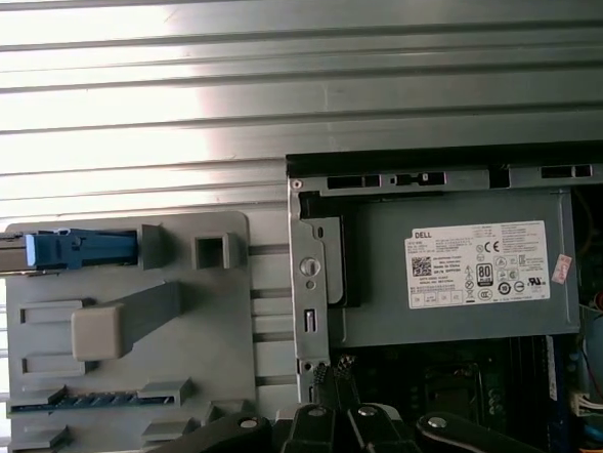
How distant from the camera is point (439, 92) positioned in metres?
0.374

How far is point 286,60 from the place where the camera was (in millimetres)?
375

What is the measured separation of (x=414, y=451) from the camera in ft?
0.294

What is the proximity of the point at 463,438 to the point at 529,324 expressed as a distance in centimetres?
14.0

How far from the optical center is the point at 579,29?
1.229 feet

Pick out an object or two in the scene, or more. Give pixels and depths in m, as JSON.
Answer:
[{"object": "blue rail", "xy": [80, 250], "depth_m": 0.247}]

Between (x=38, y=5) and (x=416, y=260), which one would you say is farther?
(x=38, y=5)

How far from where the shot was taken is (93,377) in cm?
36.2

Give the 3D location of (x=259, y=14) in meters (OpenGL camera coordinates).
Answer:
(-0.039, 0.197, -0.375)

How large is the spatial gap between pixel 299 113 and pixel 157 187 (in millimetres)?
147

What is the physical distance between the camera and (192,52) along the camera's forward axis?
37.5cm

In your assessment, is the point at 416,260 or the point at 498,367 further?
the point at 498,367

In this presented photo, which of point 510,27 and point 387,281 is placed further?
point 510,27

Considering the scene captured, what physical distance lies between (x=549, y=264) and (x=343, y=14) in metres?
0.287

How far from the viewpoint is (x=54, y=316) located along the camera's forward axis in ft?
1.163

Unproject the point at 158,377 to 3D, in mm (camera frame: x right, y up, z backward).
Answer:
(-127, -134, -362)

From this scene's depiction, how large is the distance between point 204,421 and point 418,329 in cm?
20.4

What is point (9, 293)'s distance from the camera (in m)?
0.363
